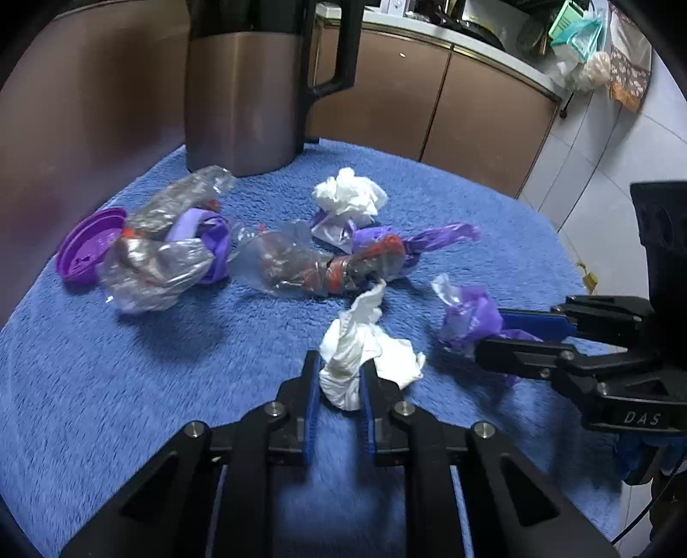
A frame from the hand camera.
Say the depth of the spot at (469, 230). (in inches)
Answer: That's 5.6in.
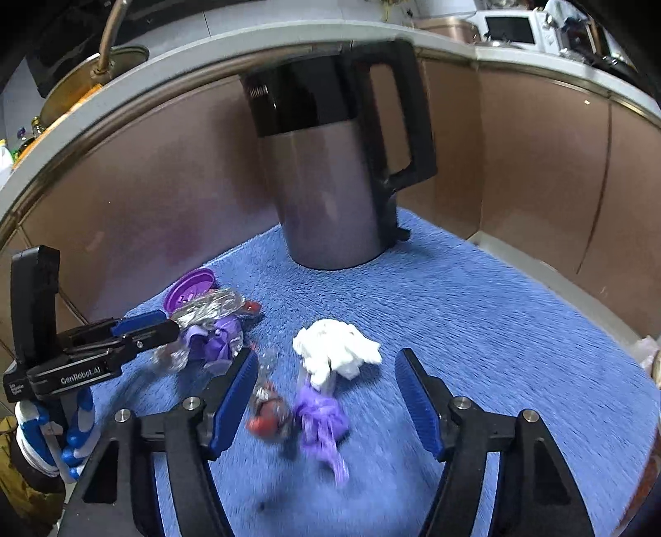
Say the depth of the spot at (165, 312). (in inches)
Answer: That's 12.4in.
